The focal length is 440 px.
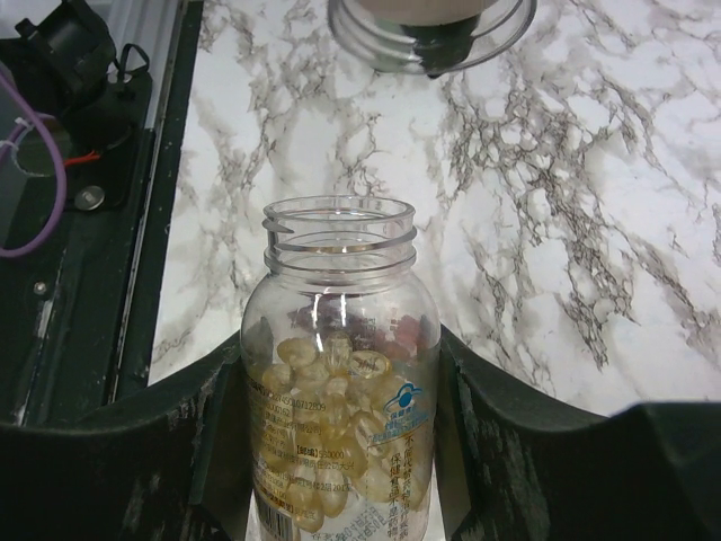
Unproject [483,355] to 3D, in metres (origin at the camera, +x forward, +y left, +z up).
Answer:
(0.370, -0.101, -0.069)

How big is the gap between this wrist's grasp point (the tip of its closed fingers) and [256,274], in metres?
0.278

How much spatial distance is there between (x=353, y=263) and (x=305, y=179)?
1.262 ft

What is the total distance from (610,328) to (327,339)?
0.361 meters

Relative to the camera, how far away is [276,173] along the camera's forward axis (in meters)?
0.463

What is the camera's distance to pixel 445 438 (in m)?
0.109

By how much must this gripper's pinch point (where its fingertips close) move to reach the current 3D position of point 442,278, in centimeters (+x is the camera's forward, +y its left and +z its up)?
(25.4, -7.7, 1.4)

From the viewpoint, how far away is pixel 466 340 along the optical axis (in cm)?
37.6

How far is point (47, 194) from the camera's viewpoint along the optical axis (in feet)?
1.495

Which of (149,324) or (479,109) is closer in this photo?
(149,324)

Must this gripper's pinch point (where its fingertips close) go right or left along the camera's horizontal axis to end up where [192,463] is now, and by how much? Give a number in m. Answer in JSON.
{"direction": "left", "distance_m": 0.025}

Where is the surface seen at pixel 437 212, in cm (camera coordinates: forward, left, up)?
(43.5, -7.3, 5.9)

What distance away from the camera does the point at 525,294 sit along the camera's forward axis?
1.290 feet

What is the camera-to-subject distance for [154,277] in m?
0.416

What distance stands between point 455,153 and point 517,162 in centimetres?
6.5

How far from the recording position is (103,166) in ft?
1.531

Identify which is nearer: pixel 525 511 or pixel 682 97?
pixel 525 511

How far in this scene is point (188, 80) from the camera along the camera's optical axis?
0.535 m

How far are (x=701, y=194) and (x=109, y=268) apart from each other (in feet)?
1.917

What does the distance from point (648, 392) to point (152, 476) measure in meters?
0.393

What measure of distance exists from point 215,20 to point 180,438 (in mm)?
647

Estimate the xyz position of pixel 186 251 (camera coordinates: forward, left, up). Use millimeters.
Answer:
(424, 170, 20)

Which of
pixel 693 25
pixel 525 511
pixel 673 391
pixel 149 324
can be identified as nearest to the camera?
pixel 525 511

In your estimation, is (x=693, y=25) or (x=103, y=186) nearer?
(x=103, y=186)

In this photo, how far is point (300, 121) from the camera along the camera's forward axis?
496 millimetres

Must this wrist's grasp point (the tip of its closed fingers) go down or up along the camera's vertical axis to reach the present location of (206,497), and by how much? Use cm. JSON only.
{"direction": "down", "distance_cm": 2.4}

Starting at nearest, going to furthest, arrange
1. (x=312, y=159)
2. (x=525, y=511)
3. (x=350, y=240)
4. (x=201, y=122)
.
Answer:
(x=525, y=511)
(x=350, y=240)
(x=312, y=159)
(x=201, y=122)
